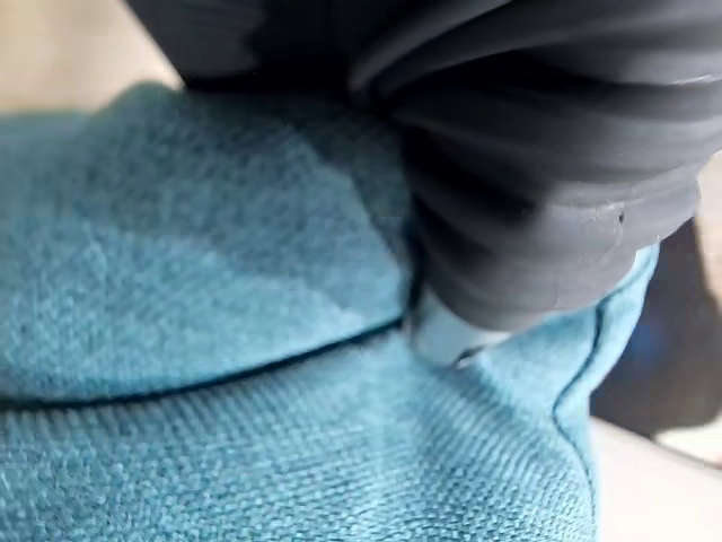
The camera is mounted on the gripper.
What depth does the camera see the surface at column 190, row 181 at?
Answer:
Close to 6.6 cm.
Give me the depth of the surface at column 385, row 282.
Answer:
Its depth is about 7.8 cm.
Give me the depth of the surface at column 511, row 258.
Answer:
Close to 6.3 cm.
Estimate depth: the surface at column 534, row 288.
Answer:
It's 6.5 cm away.
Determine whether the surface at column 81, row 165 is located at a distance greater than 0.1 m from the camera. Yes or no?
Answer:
No.
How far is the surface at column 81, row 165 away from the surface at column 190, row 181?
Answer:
About 2.0 cm, straight-line.
